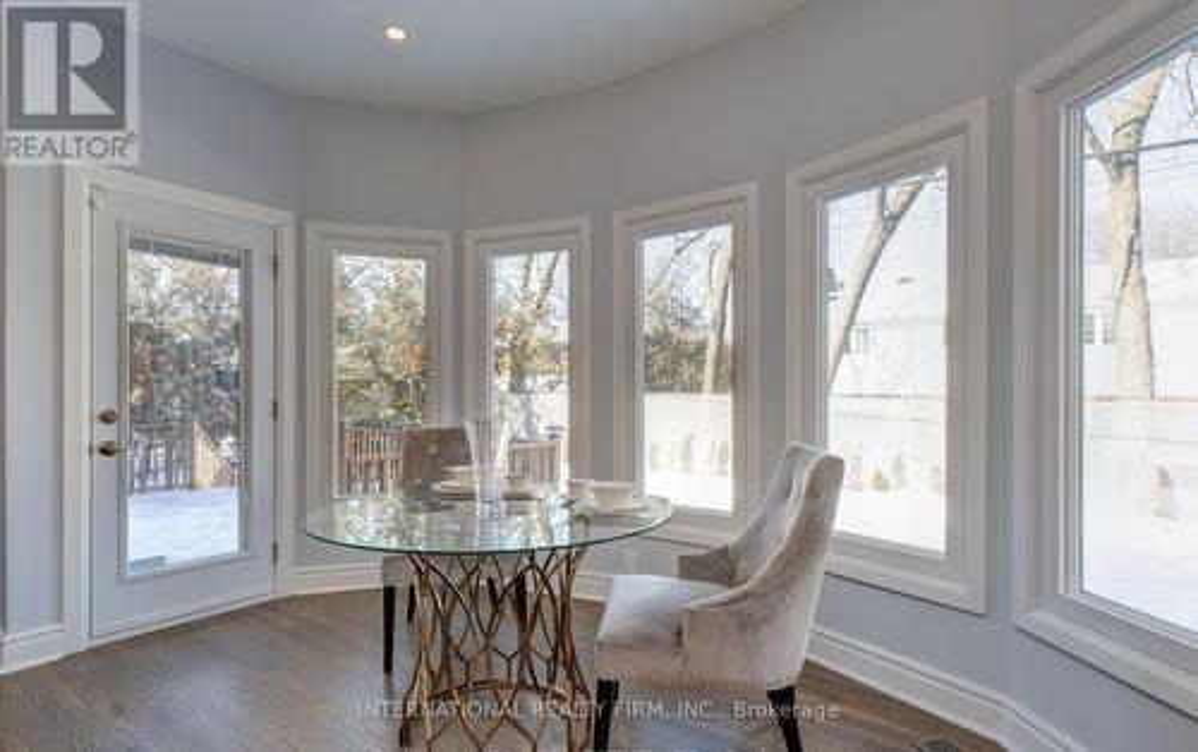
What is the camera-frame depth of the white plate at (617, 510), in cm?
235.4
